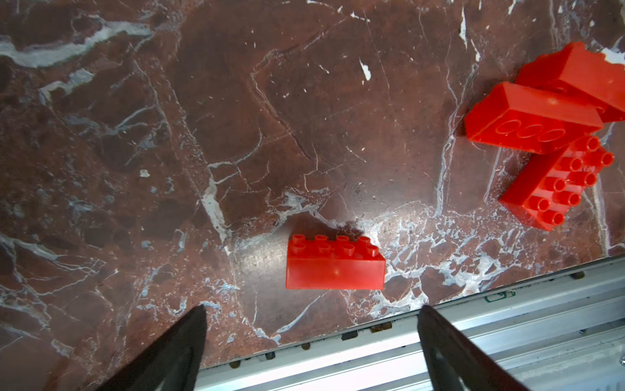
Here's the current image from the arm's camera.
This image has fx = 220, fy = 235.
Estimate how far from the lens point column 332, row 267 is. [millimetres]
Answer: 138mm
Say the depth of point column 262, row 328. [millimetres]
Answer: 176mm
Estimate the camera's range to point column 372, row 326. [millimetres]
Answer: 190mm
How far apart are point column 332, row 267 and point column 557, row 335 in real space, point to point? [millimetres]
Answer: 231mm
